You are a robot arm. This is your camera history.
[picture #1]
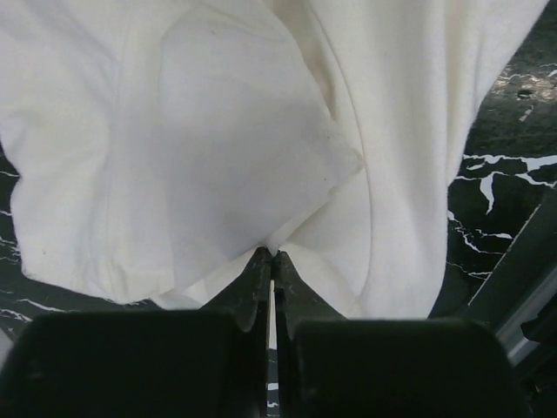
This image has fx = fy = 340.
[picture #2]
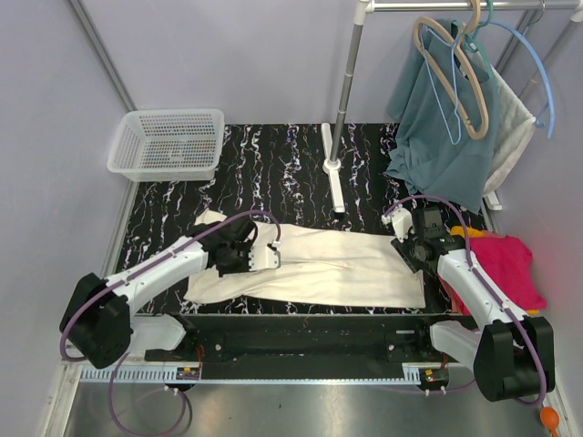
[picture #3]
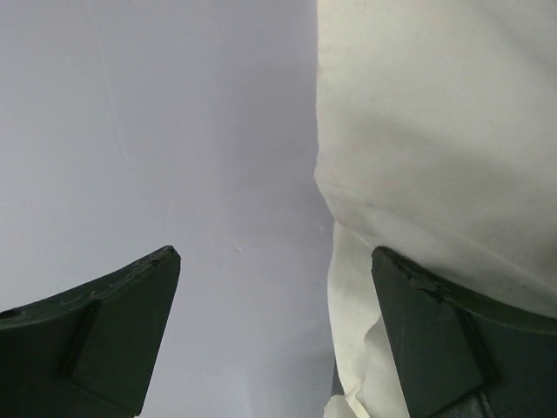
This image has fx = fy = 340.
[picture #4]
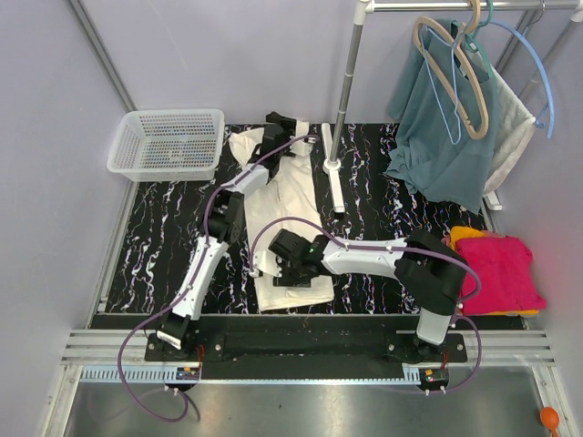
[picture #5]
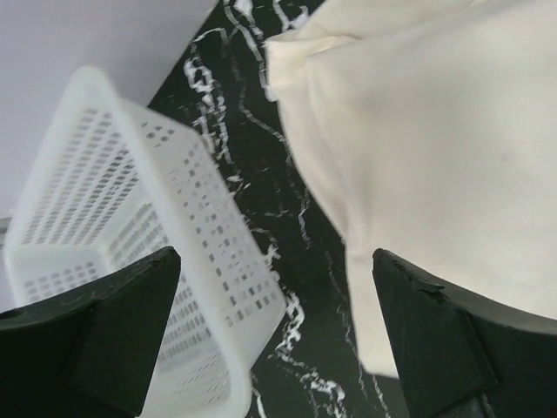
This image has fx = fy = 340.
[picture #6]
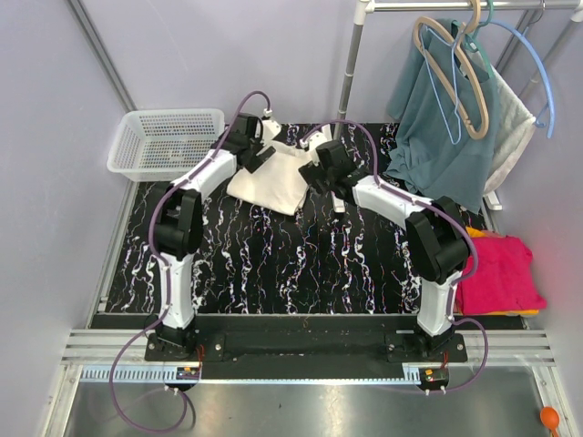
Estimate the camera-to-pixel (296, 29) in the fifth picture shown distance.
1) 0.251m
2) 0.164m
1
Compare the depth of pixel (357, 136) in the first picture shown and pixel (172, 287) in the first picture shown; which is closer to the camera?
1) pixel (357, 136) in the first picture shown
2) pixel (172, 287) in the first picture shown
1
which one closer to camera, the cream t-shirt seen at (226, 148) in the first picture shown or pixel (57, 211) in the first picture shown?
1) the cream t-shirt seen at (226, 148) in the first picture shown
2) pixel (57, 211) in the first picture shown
1
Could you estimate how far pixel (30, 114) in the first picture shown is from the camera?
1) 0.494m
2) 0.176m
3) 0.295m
2
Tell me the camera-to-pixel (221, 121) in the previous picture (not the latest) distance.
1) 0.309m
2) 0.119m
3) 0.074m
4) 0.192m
1
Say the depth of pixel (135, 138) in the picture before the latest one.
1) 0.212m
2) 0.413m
1
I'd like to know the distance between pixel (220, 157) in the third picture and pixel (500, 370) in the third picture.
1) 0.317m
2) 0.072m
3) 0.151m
3
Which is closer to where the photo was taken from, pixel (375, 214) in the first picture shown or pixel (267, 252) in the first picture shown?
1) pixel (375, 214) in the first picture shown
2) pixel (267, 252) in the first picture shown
2
